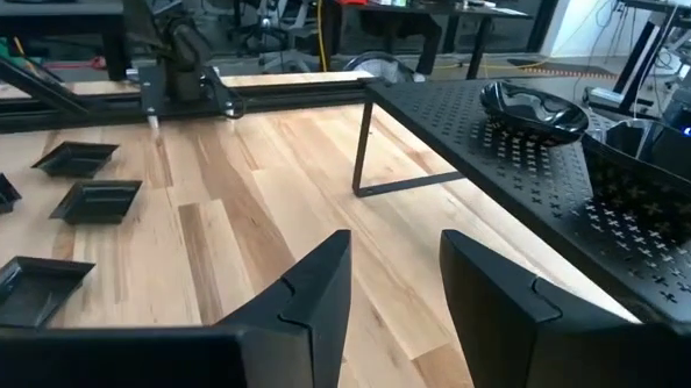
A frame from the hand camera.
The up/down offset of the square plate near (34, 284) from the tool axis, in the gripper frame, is 11.9cm down.
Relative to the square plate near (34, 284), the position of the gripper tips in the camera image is higher.
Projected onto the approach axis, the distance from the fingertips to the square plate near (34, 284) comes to 14.6cm.
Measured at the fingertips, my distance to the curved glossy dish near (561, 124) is 24.5cm.
